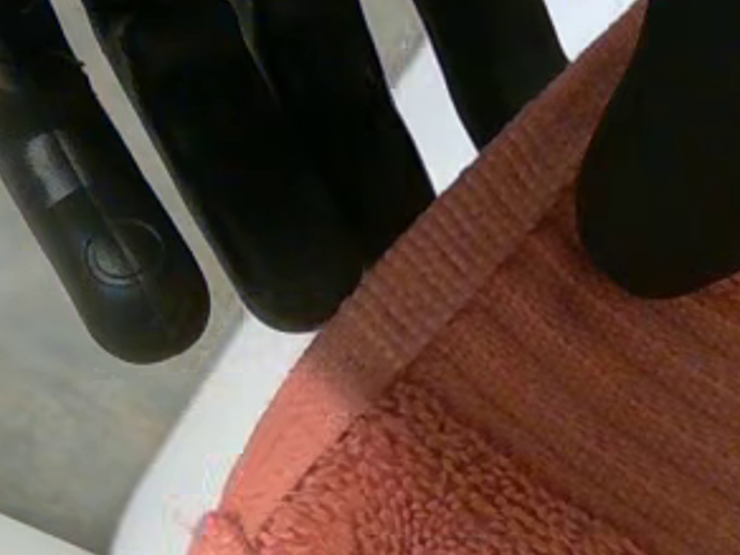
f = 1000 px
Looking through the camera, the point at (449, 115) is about 52.2cm away.
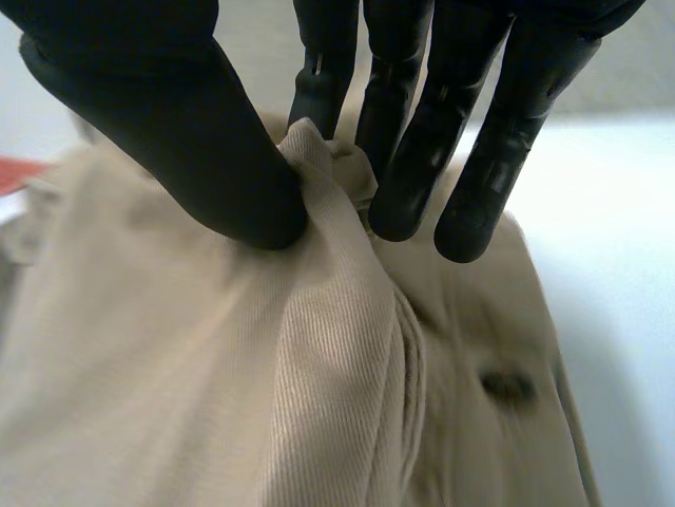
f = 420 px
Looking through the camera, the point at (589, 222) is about 26.8cm away.
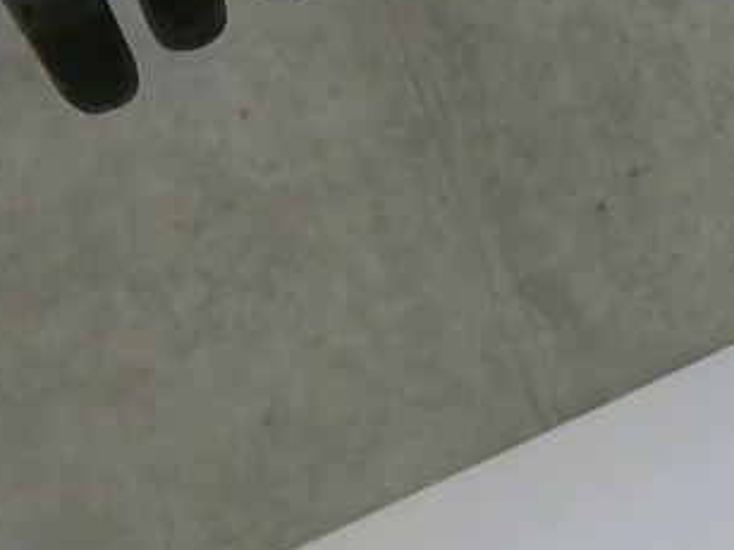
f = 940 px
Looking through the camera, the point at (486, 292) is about 74.1cm away.
